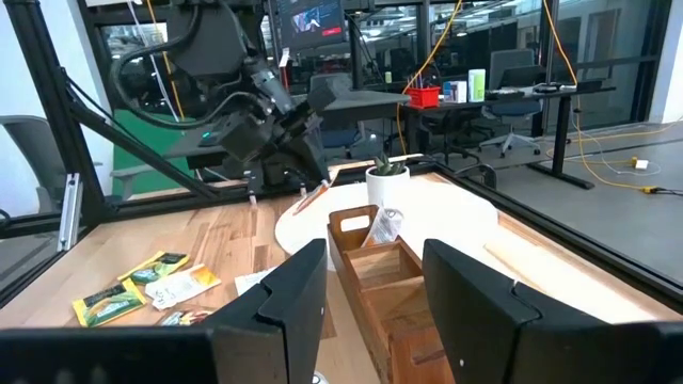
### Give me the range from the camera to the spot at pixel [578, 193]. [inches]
Estimated at 103.0 in.

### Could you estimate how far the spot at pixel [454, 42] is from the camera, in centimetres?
Roughly 353.2 cm.

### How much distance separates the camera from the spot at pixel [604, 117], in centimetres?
About 446.8 cm from the camera.

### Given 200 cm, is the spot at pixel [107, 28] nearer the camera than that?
No.

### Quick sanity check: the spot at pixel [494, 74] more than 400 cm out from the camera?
No.

